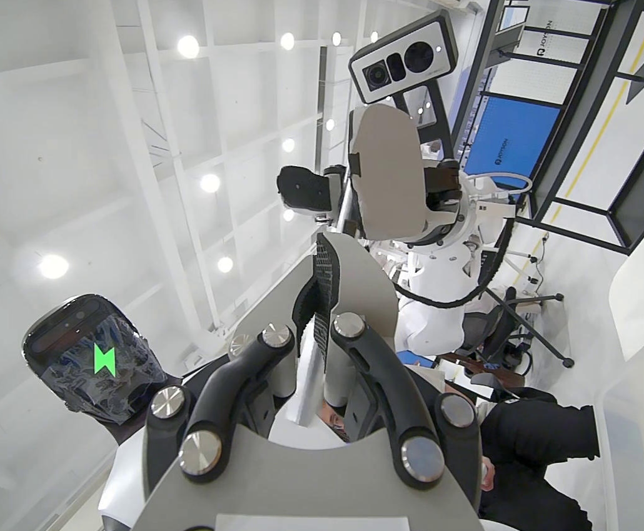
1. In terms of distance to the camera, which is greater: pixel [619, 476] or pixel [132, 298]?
pixel [132, 298]
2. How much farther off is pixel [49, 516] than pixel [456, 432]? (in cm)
306 cm
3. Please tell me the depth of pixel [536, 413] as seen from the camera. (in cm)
91 cm
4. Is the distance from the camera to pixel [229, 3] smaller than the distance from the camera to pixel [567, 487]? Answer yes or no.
no
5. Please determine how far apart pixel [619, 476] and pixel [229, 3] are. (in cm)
443 cm
